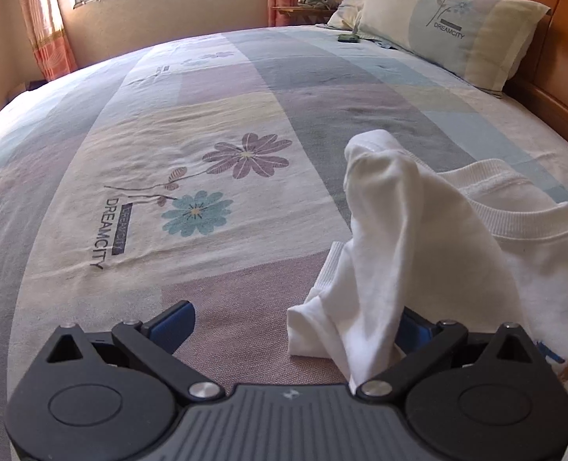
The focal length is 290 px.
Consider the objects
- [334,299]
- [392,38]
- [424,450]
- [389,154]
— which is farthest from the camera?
[392,38]

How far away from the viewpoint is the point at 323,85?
1.671 feet

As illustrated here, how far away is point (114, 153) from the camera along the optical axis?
366 millimetres

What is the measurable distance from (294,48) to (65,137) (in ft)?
2.258

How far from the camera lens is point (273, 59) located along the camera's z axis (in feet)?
2.165

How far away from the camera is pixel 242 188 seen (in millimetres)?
305

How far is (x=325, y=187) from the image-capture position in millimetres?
303

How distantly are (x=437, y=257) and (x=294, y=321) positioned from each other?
0.329 ft

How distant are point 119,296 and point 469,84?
0.884 metres

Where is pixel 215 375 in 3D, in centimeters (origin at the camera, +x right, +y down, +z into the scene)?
(-4.6, 9.7, 17.6)

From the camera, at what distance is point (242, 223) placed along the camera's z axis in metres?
0.272

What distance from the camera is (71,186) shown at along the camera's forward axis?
1.045 ft

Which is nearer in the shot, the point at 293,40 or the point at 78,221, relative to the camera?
the point at 78,221

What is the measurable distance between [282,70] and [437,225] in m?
0.589

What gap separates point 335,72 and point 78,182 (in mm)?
542

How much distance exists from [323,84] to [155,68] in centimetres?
51.3

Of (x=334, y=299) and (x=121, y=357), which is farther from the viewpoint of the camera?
(x=334, y=299)

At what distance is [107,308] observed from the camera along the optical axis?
0.677 feet

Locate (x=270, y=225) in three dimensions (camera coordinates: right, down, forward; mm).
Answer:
(-13, -5, 269)

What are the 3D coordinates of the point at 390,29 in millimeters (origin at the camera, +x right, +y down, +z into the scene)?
(364, -699, 791)

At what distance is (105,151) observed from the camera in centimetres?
37.3

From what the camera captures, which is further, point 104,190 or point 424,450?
point 104,190

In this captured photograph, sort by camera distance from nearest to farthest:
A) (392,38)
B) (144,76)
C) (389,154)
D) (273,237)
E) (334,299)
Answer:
(389,154) < (334,299) < (273,237) < (144,76) < (392,38)
